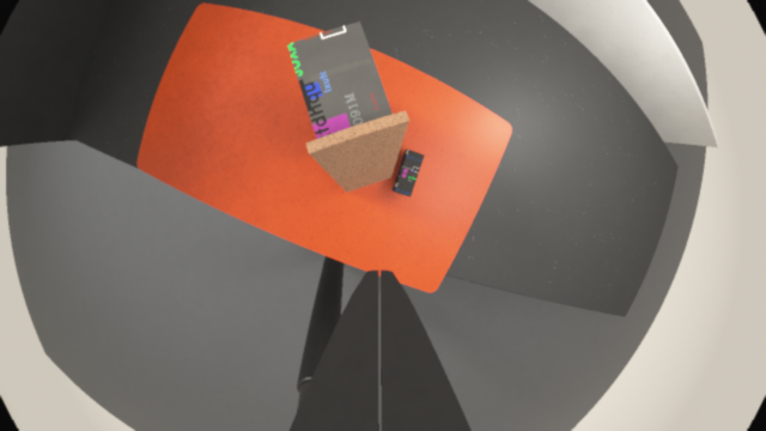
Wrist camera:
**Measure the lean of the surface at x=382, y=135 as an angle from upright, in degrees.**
16°.

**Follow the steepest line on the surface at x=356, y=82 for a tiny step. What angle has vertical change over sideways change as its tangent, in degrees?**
0°.

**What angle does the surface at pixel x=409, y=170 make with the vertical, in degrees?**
89°.

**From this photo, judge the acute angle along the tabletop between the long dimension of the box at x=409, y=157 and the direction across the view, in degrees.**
72°.

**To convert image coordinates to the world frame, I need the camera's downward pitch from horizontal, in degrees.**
75°.

